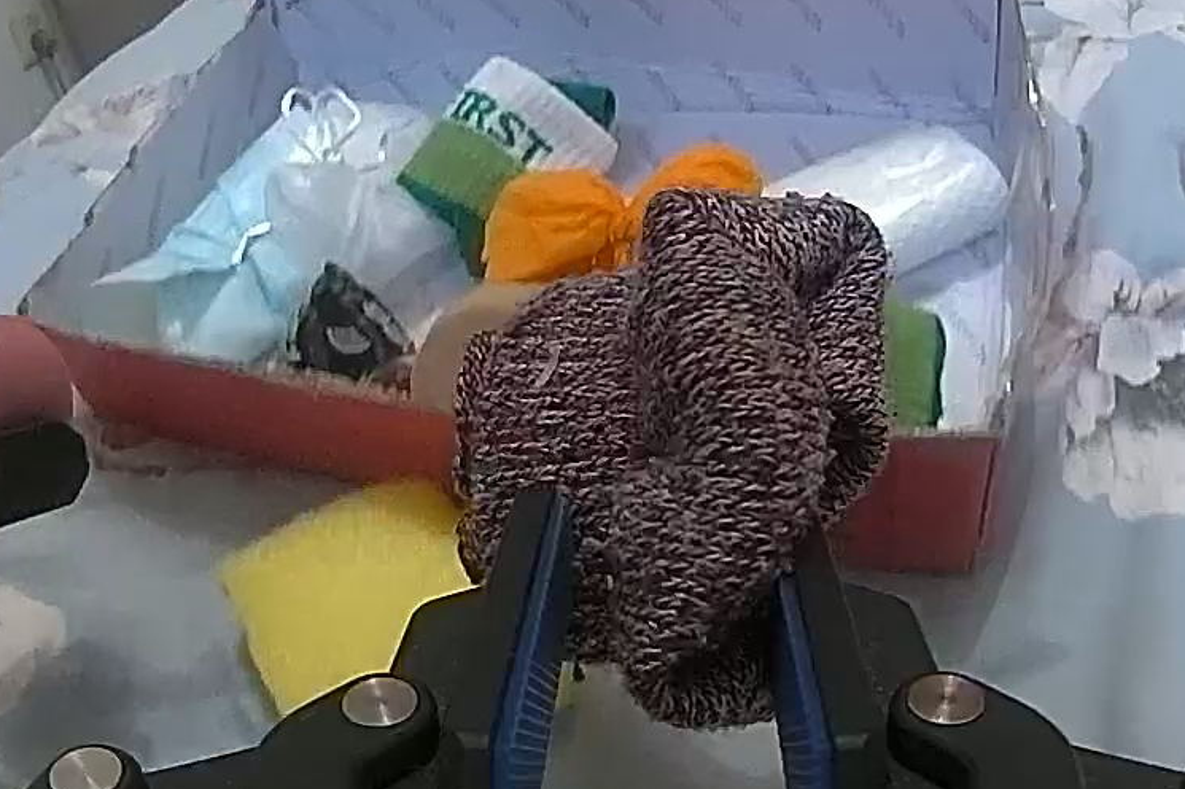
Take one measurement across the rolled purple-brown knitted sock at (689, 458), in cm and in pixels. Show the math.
True size ≈ 5.6 cm
Opposite edges: (455, 458), (881, 458)
Size in the image = 881 - 455 = 426 px
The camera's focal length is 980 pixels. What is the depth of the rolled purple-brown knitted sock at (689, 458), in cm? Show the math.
Distance from the camera = focal length · true size / size in the image = 980 · 5.6 / 426 = 12.9 cm
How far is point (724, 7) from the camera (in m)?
0.308
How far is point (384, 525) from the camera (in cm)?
21.1
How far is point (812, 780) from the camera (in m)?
0.074
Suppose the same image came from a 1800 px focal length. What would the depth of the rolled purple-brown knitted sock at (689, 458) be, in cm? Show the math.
Distance from the camera = focal length · true size / size in the image = 1800 · 5.6 / 426 = 23.7 cm
